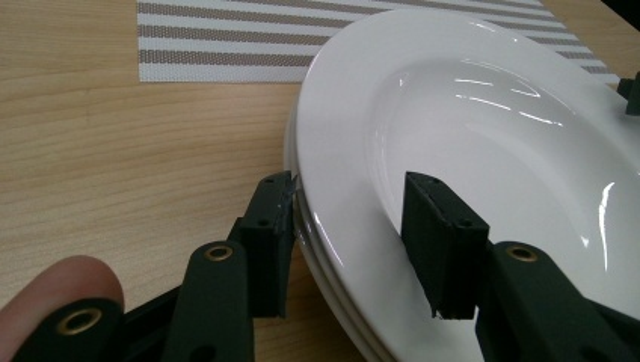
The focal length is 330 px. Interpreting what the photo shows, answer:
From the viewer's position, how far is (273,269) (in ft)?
0.240

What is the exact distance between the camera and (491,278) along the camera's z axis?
65 millimetres

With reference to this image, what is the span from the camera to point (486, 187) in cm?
16.5

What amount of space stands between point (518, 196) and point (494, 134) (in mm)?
37

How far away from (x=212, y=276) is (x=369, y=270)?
0.129 feet

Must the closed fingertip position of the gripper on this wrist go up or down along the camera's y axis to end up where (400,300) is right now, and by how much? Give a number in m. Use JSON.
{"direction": "down", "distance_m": 0.022}

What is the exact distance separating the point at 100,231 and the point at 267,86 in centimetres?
11.4

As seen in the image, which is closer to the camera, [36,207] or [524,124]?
[36,207]

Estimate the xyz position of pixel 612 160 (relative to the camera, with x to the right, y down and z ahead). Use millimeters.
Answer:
(155, -11, 173)

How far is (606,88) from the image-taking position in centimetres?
19.4

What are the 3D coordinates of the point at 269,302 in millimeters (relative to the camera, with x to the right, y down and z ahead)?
(-12, 28, 75)

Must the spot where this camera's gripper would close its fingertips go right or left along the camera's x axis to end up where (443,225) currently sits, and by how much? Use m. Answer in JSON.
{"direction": "right", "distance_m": 0.017}

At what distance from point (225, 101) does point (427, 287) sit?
0.142 metres

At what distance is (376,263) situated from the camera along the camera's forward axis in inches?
3.33

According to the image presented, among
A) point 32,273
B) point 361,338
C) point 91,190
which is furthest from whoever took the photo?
point 91,190

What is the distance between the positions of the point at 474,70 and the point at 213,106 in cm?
14.3

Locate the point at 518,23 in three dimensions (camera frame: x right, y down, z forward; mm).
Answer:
(217, -173, 355)

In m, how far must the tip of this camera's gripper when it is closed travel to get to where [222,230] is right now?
0.058

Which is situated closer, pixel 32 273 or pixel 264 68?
pixel 32 273

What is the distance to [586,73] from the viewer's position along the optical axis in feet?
0.648

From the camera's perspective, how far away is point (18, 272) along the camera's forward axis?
4.40 inches

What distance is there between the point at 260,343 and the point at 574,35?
0.477 metres

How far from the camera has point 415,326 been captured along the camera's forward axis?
78 millimetres

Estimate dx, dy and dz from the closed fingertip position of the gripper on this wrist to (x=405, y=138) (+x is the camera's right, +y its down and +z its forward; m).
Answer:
(0.032, -0.029, 0.047)

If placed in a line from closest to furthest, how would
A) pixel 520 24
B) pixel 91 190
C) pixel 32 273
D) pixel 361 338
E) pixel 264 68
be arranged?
pixel 361 338
pixel 32 273
pixel 91 190
pixel 264 68
pixel 520 24

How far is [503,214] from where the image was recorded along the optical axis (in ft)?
0.530

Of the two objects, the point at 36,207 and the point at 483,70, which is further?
the point at 483,70
